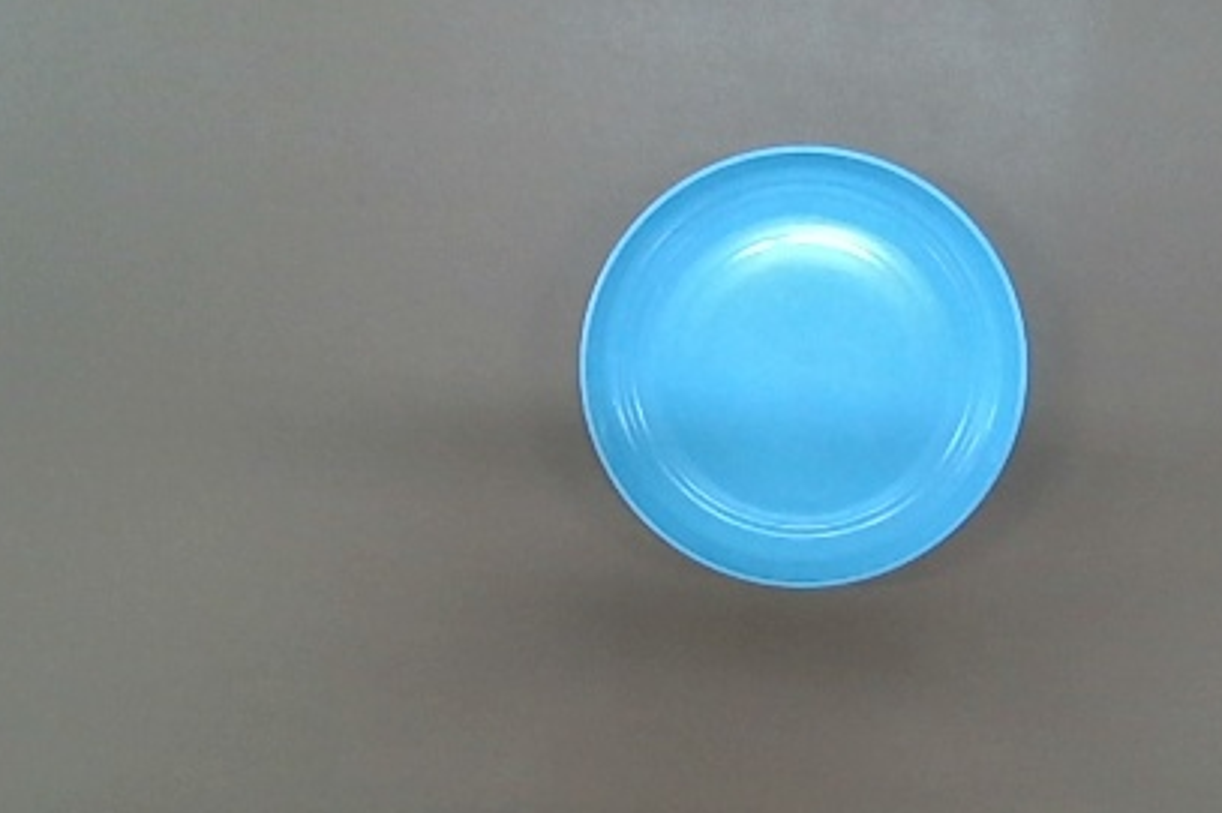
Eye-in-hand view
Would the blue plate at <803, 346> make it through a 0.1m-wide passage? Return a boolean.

false

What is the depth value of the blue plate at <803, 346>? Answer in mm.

~531mm

